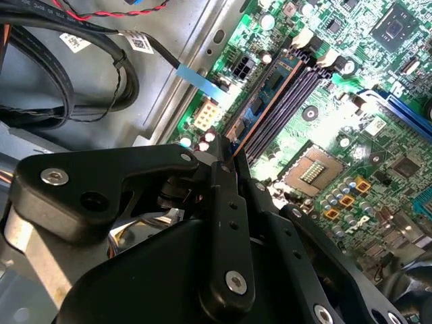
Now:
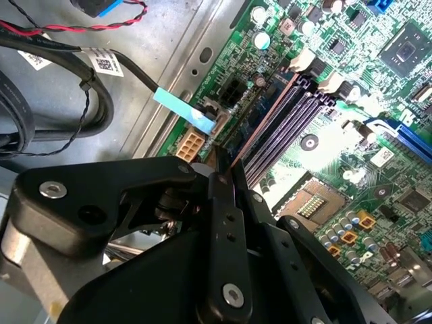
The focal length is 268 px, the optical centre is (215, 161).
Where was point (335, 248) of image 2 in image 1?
[335, 211]
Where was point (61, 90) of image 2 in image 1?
[94, 69]
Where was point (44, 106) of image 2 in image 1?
[80, 85]
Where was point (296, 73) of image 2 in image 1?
[297, 50]
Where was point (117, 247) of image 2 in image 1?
hidden
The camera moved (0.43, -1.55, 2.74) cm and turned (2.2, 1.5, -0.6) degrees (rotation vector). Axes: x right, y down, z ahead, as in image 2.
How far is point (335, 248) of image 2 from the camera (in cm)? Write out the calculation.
In image 1: (335, 211)
Lens distortion: small
Without the rotation = (335, 211) rotated by (-2.2, -1.5, 0.6) degrees = (327, 222)
Parallax in y = 222 − 248 = -26 px
Pixels from centre = 222 − 161 = 61 px
Depth = (focal length × move down − pixels from centre × move ahead) ÷ parallax = (268 × (-1.55) − 61 × 2.74) ÷ (-26) = (-415.4 − 167.14) ÷ (-26) = -582.54 ÷ (-26) = 22.4 cm
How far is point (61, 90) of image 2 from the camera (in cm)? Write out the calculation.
In image 1: (94, 69)
Lens distortion: small
Without the rotation = (94, 69) rotated by (-2.2, -1.5, 0.6) degrees = (88, 78)
Parallax in x = 88 − 61 = 27 px
Pixels from centre = 88 − 215 = -127 px
Depth = (focal length × move right − pixels from centre × move ahead) ÷ parallax = (268 × 0.43 − (-127) × 2.74) ÷ 27 = (115.24 − (-347.98)) ÷ 27 = 463.22 ÷ 27 = 17.2 cm
